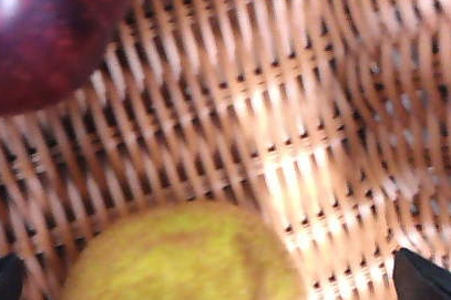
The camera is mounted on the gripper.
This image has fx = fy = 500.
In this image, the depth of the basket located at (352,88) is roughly six inches.
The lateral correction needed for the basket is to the right.
